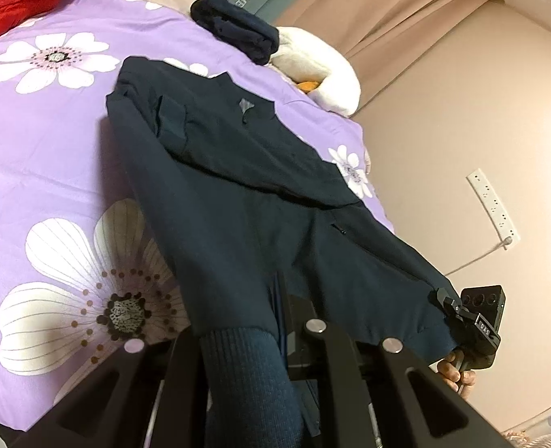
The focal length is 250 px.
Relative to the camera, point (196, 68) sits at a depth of 53 cm.
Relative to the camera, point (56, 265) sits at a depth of 15 cm.
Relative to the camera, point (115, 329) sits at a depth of 17 cm.
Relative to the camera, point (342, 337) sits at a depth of 8 cm.
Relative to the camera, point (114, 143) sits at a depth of 26 cm.
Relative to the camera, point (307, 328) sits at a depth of 8 cm.
